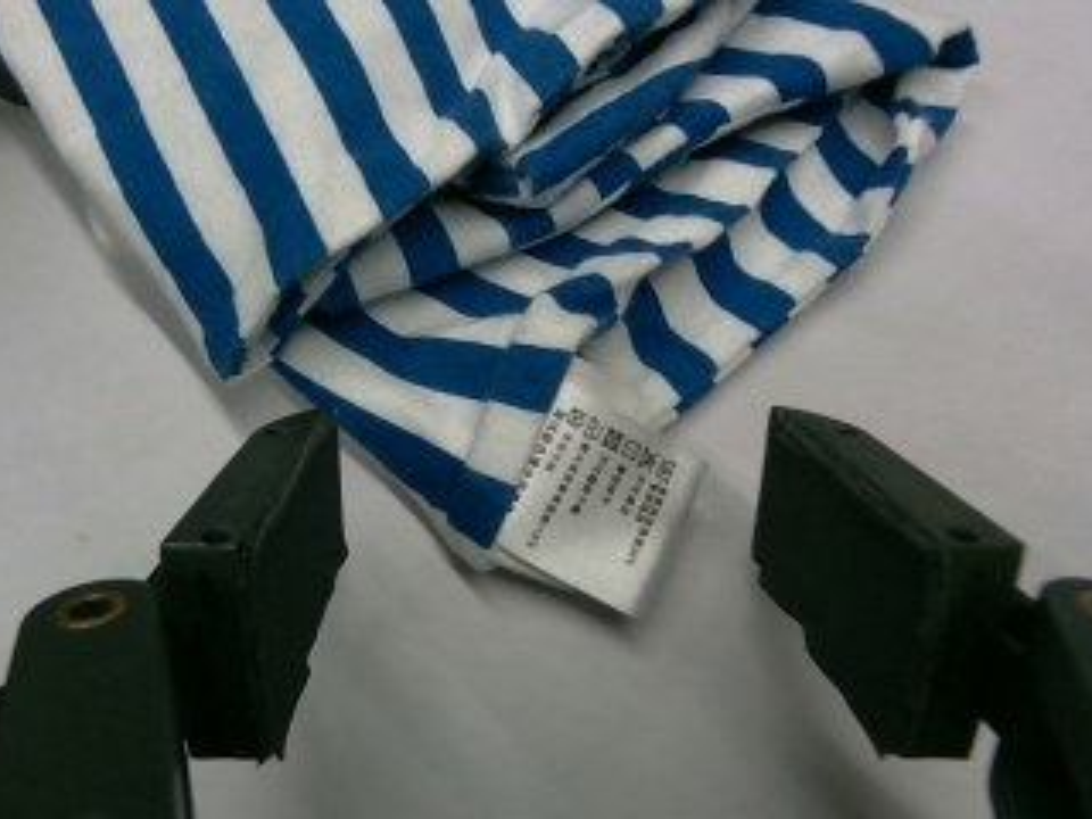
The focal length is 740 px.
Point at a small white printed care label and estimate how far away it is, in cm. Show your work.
Position in the image: (612, 482)
Endpoints: (565, 583), (637, 420)
Size in pixels = √((637 − 565)² + (583 − 420)²) = 178 px
Actual size ≈ 2.8 cm
Distance = focal length × actual size ÷ size in pixels = 740 × 2.8 ÷ 178 = 11.6 cm
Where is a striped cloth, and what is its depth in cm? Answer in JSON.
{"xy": [445, 196], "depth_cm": 13.3}
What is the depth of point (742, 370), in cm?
13.1
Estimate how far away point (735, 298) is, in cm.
13.5
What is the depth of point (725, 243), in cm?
13.9
